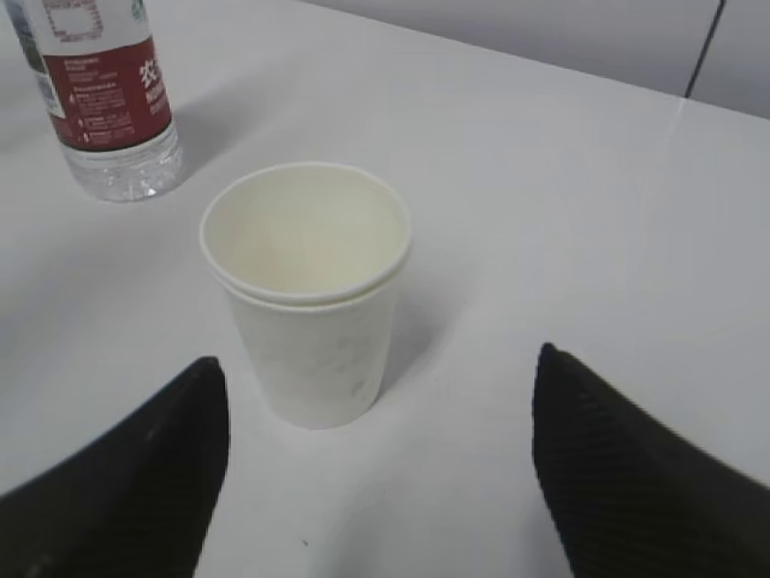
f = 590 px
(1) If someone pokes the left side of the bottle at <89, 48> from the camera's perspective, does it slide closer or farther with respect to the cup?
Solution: closer
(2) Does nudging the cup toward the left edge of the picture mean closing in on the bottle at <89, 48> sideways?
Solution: yes
